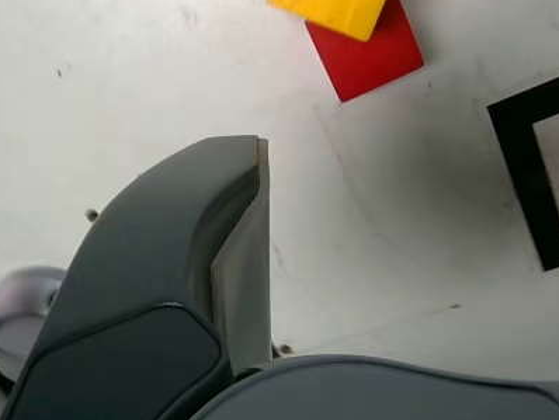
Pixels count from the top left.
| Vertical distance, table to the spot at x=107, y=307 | 23 centimeters |
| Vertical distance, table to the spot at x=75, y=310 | 23 centimeters |
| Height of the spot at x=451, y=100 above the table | 0 centimeters |
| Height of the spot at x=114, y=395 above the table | 24 centimeters |
